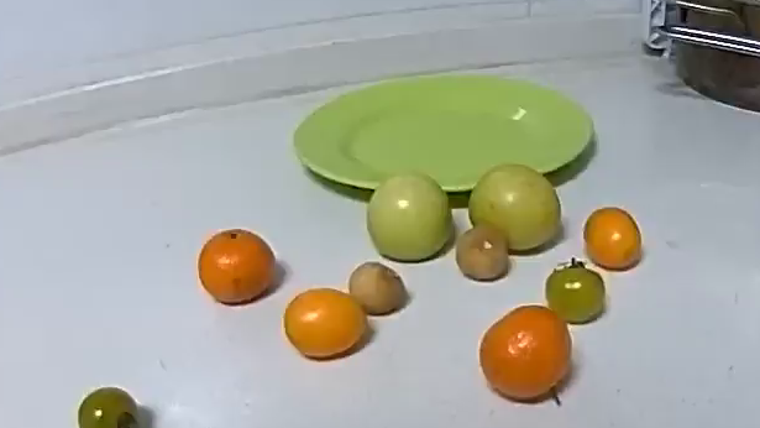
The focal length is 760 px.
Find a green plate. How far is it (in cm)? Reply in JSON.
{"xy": [447, 126], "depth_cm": 59.0}
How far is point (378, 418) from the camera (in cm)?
32.6
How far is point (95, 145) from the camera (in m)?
0.61
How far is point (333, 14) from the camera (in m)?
0.68
